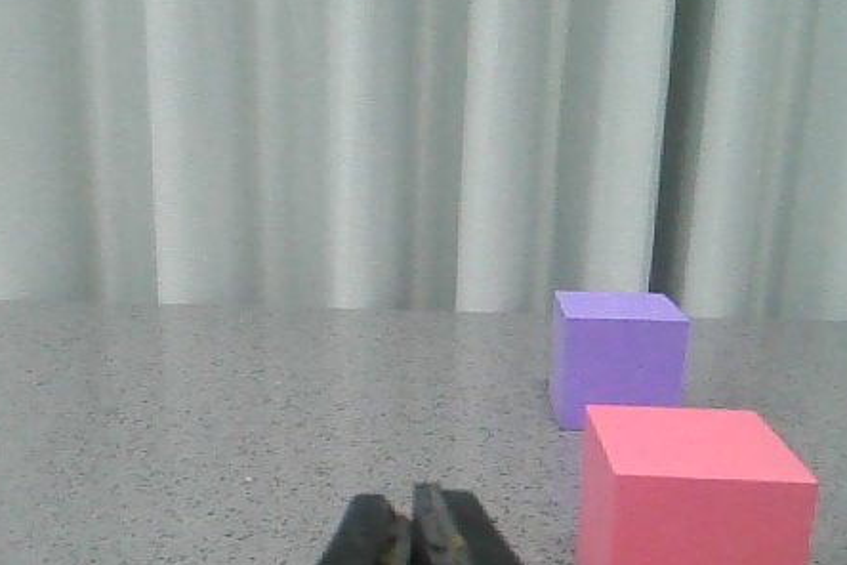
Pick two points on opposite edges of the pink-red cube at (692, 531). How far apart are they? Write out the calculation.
True size ≈ 7.6 cm
Edges: (578, 524), (807, 538)
Size in the image = √((807 - 578)² + (538 - 524)²) = 229 px
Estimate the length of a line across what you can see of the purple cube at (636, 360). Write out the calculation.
True size ≈ 6.5 cm
Edges: (552, 360), (683, 360)
Size in the image = 683 - 552 = 131 px
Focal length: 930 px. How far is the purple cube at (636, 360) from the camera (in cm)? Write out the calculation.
Depth = focal length × true size / size in the image = 930 × 6.5 / 131 = 46.1 cm
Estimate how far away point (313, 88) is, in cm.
69.9
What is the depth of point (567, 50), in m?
0.693
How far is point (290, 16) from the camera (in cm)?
69.2
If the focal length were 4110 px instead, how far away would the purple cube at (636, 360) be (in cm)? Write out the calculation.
Depth = focal length × true size / size in the image = 4110 × 6.5 / 131 = 203.9 cm
